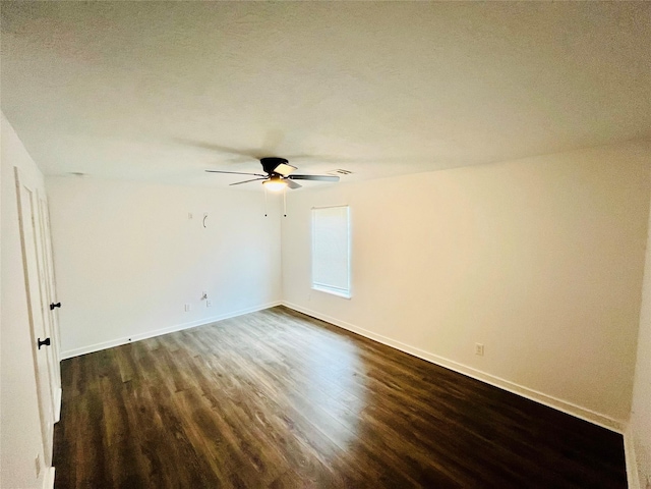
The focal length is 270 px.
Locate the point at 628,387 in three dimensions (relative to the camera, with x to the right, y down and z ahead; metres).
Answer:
(2.37, 1.12, 2.15)

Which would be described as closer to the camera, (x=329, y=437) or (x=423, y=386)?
(x=329, y=437)

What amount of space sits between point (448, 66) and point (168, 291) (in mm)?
4590

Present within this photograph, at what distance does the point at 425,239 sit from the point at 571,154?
1.52 metres

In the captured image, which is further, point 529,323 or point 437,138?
point 529,323

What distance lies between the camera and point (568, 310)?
2.39 metres

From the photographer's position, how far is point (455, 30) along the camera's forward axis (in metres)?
0.89

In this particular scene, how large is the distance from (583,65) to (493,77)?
0.99ft

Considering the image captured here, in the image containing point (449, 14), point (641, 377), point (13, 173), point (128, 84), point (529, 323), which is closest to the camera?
point (449, 14)

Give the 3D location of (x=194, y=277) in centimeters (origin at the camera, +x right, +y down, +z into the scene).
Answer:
(-217, 55, 456)

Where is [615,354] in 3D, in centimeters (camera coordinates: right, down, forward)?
(231, 87, 218)

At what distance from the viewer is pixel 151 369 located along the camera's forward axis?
3.24 metres

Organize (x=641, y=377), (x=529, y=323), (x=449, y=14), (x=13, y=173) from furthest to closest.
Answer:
(x=529, y=323) → (x=641, y=377) → (x=13, y=173) → (x=449, y=14)

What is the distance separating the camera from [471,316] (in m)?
3.02

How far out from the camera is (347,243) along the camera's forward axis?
4.37 metres

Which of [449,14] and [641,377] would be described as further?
[641,377]

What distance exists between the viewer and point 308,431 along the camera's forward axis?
2.24 metres

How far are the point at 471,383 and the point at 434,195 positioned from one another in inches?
82.5

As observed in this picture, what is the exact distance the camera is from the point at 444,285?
3225mm

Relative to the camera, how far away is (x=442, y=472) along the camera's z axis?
1.86 meters

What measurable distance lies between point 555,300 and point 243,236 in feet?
14.8

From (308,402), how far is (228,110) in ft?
8.28

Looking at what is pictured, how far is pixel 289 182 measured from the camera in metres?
2.74
